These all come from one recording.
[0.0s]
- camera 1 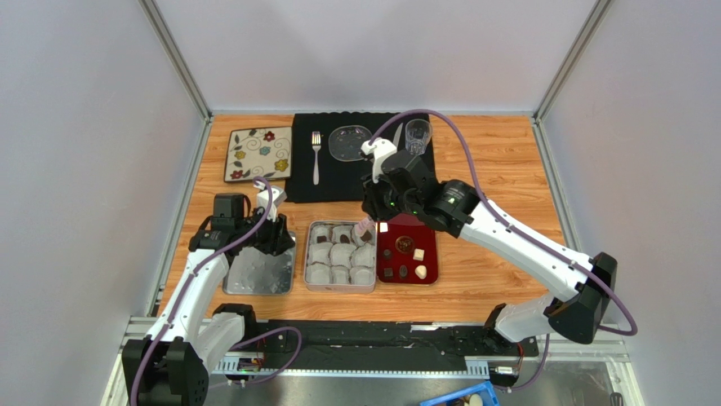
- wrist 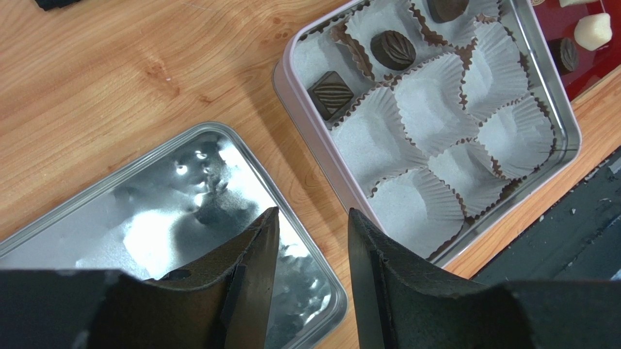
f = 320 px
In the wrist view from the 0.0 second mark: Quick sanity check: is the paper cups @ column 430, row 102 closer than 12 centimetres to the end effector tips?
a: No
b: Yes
a
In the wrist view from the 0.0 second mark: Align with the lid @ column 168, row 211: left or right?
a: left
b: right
a
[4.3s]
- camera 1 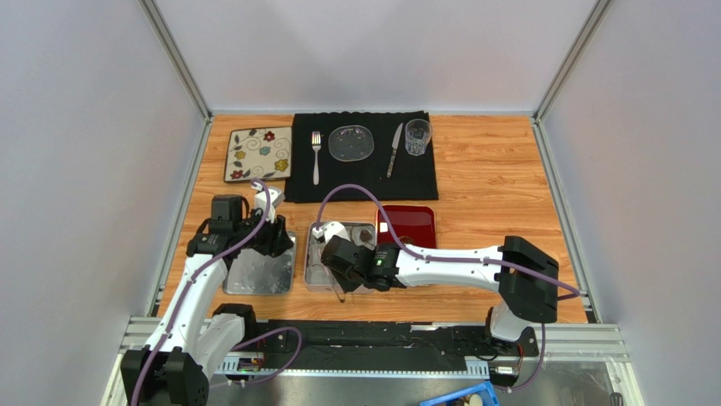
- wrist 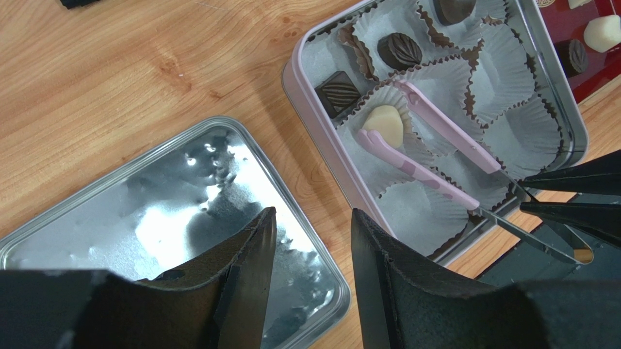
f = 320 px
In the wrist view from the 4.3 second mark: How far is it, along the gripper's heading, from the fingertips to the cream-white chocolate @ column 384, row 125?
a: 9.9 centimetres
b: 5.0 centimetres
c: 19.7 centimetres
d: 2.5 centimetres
a
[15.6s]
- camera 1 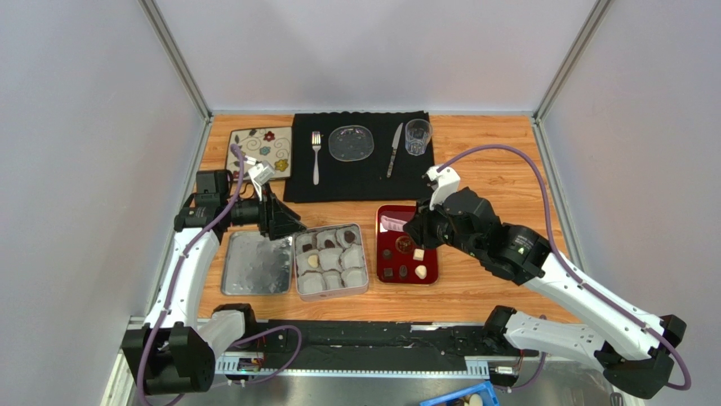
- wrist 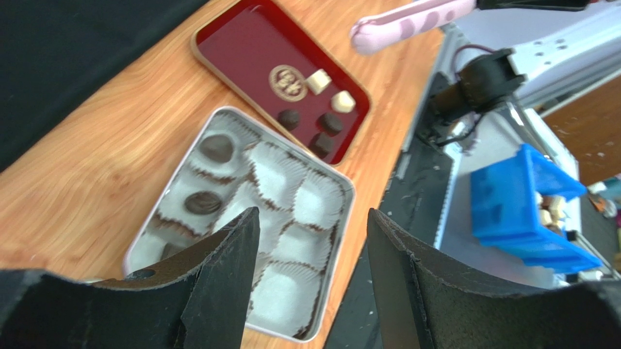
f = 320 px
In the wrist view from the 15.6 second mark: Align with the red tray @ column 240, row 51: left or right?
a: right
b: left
b
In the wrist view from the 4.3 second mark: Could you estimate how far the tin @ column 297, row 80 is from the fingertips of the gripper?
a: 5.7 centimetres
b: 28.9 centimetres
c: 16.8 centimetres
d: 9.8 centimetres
d
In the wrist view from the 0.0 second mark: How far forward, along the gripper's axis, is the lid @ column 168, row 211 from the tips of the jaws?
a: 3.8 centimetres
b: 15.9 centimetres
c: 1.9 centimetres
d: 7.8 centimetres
a
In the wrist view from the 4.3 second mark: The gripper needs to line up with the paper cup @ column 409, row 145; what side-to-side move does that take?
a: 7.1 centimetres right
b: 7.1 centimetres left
a
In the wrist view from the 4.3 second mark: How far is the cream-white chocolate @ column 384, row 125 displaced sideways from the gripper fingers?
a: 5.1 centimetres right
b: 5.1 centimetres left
a
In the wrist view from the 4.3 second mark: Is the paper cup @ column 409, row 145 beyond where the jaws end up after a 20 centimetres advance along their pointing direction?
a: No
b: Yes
a
